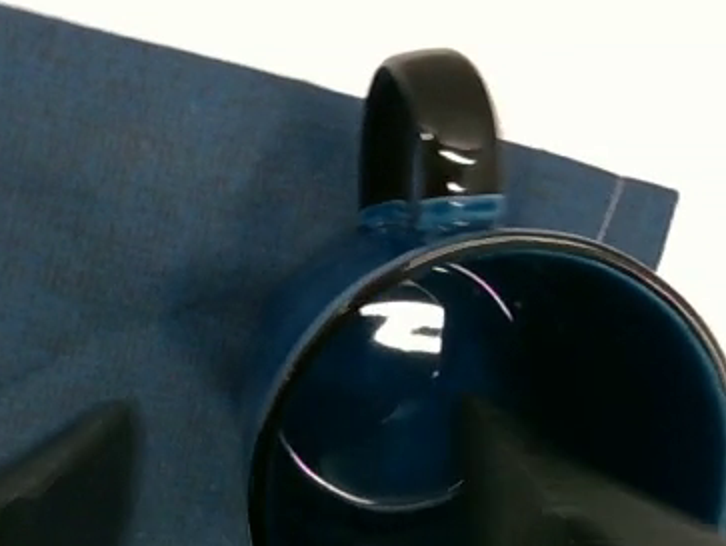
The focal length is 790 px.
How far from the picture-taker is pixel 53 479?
9.9cm

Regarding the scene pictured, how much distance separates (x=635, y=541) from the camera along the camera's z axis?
79 millimetres

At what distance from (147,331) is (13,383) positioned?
1.46 inches

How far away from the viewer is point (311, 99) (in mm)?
212

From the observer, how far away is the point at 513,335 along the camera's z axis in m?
0.190

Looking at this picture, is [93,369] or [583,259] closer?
[583,259]

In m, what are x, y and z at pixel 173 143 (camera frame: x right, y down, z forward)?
(-0.049, -0.034, 0.205)

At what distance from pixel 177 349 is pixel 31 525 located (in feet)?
0.387

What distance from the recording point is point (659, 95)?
0.778 feet

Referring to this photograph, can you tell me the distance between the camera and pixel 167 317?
20.8cm

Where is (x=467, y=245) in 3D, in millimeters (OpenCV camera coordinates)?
(17, -5, 136)

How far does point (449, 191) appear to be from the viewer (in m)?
0.145

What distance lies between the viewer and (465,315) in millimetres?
194

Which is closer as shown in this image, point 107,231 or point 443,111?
point 443,111

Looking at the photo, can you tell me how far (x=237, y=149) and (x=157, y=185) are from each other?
0.023 meters

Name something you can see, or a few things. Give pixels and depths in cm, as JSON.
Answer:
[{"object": "dark blue mug", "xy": [559, 341], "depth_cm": 17.8}]

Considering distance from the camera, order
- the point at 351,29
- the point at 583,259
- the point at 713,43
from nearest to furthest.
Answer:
the point at 583,259, the point at 351,29, the point at 713,43
